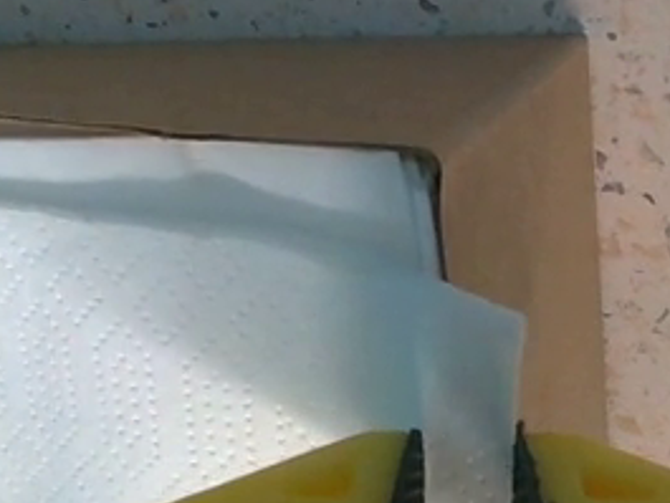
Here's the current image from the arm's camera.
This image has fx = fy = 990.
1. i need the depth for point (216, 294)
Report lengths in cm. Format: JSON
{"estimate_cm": 9.9}
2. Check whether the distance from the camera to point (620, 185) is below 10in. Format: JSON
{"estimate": true}
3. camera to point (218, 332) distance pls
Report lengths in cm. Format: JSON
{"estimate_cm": 10.1}
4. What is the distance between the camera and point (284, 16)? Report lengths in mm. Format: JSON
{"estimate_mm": 154}
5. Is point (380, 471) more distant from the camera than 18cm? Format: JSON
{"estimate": false}
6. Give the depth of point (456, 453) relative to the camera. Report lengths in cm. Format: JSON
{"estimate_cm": 9.4}
